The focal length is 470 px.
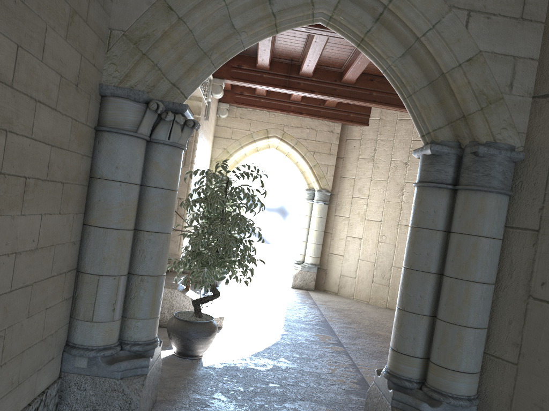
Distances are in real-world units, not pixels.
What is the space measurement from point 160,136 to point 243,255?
155cm

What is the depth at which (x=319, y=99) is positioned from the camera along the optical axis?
26.2 feet

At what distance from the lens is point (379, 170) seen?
7.86 meters

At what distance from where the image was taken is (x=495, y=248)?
2400 mm

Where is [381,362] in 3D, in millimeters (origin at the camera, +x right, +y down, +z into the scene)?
(1019, 1277, 4502)

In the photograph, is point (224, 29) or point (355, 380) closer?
point (224, 29)

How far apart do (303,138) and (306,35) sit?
109 inches

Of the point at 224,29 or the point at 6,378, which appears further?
the point at 224,29

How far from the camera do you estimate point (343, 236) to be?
27.0ft

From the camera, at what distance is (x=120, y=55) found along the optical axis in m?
2.29

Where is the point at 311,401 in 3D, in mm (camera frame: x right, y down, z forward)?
(257, 1200, 3280)

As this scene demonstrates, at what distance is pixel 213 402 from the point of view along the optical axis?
9.87 ft

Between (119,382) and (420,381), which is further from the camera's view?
(420,381)

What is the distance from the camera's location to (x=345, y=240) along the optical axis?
26.9 ft

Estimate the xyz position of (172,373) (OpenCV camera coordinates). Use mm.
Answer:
(-729, 1047, 3408)

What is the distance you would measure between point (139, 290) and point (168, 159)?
2.30ft

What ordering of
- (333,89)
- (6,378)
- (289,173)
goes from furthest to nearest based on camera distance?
(289,173)
(333,89)
(6,378)

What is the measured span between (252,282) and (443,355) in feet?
19.4

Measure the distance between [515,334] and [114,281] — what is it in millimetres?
2029

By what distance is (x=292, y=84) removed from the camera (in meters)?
6.50

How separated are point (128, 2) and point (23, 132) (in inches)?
40.4

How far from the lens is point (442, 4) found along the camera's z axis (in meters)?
2.36

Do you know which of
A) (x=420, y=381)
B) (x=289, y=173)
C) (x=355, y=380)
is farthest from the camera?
(x=289, y=173)
